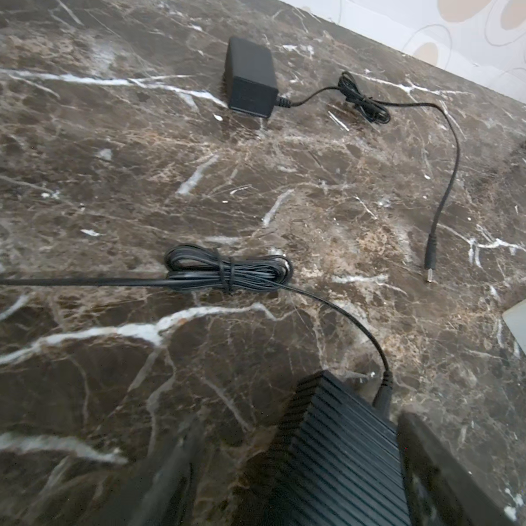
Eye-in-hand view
Query: If the gripper moves 10in forward, will its fingertips undershoot the loose barrel lead at (x=431, y=268)?
Result: no
Query: Direction in the image for moving the switch at (x=337, y=455) to the loose barrel lead at (x=431, y=268)? Answer up or down.
Result: up
Query: Benchmarked against the loose barrel lead at (x=431, y=268), is the switch at (x=337, y=455) farther or closer from the viewer's standpoint?
Result: closer
Query: in the image, relative to the switch at (x=337, y=455), is the loose barrel lead at (x=431, y=268) left or right?
Result: right
